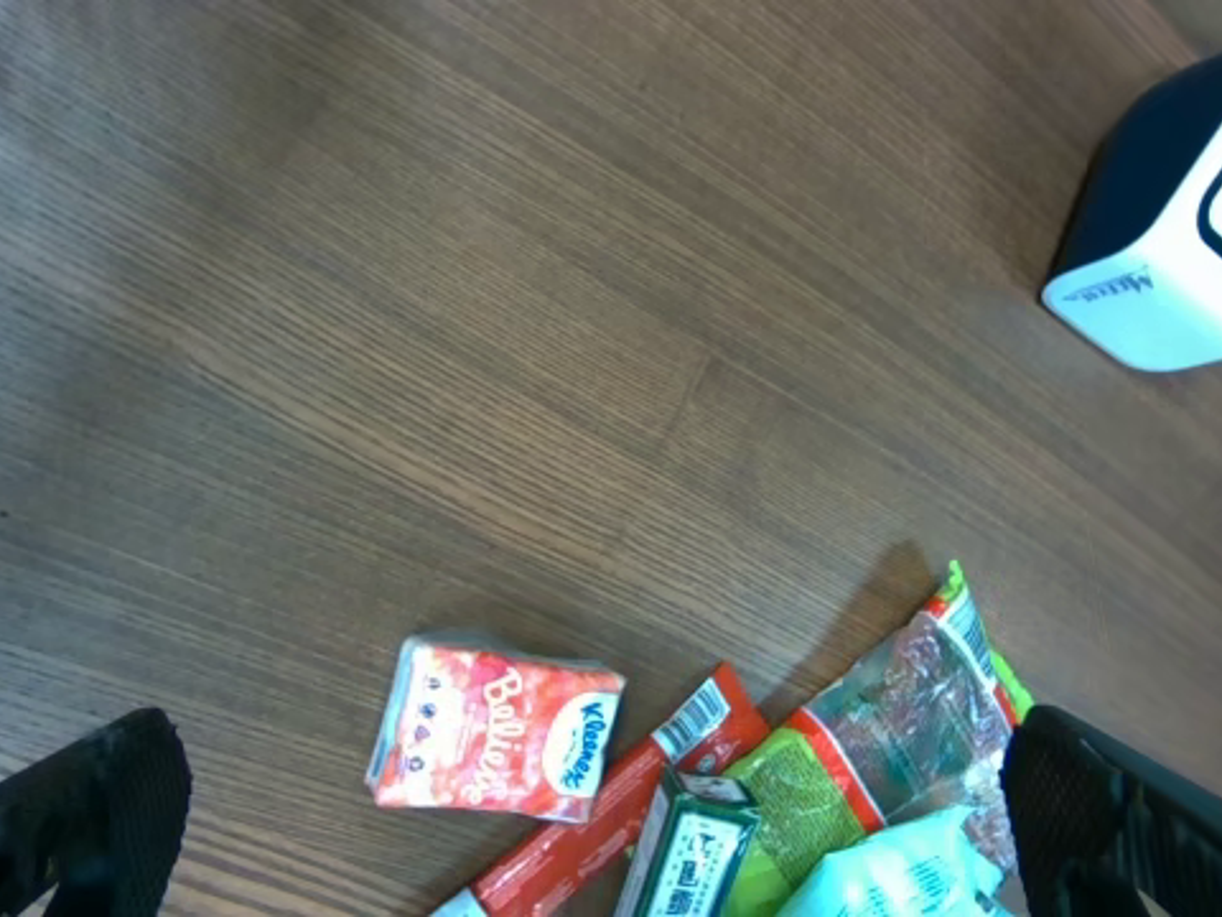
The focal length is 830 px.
The estimated width of the red Kleenex packet at (x=500, y=717) is 2.0 in.
Judging from the image, the red Kleenex packet at (x=500, y=717) is about 2.8 in long.
